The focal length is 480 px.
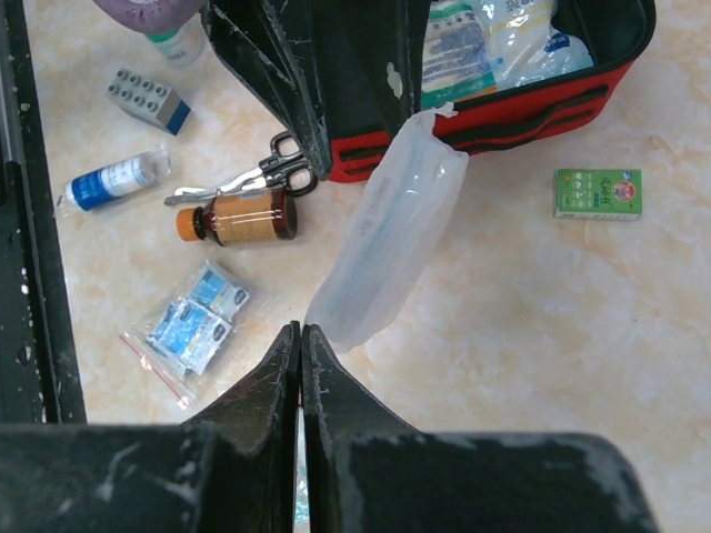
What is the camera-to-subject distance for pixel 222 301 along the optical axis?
409mm

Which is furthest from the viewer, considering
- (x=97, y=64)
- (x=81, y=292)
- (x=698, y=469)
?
(x=97, y=64)

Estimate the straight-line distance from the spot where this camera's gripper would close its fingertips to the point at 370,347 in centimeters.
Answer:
25.0

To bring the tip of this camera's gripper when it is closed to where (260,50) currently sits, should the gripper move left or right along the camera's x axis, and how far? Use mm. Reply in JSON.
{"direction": "left", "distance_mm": 21}

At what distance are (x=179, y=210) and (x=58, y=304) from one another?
0.556ft

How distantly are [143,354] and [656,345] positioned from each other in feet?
1.35

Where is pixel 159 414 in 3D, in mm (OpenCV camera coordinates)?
(-172, 130, 405)

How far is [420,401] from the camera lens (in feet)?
1.24

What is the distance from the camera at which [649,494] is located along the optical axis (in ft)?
1.14

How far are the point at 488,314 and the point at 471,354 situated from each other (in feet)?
0.11

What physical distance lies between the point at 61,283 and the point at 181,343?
0.16 meters

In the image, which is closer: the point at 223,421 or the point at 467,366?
the point at 223,421

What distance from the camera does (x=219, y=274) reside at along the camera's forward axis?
0.41 metres

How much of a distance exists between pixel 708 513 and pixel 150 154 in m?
0.52

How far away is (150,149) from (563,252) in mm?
385

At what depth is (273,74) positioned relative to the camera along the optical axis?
193 mm

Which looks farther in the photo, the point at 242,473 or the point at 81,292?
the point at 81,292

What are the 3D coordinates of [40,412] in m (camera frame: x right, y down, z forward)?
(-0.291, 0.135, 0.417)

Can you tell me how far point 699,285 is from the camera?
369 mm

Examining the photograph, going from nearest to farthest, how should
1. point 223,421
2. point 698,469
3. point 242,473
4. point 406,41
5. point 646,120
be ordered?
point 242,473 → point 223,421 → point 406,41 → point 698,469 → point 646,120

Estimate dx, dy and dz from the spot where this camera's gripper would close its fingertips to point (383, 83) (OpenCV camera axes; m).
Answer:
(0.028, -0.097, 0.053)

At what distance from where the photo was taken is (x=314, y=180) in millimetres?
426

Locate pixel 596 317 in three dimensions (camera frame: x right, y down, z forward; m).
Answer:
(0.179, 0.038, 0.374)

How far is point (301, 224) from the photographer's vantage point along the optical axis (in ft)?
1.39

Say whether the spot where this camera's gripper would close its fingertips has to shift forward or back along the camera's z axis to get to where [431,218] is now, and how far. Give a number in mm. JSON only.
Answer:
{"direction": "forward", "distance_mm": 45}

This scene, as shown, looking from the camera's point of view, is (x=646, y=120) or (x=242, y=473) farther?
(x=646, y=120)

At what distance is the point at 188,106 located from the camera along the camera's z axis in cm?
46.4
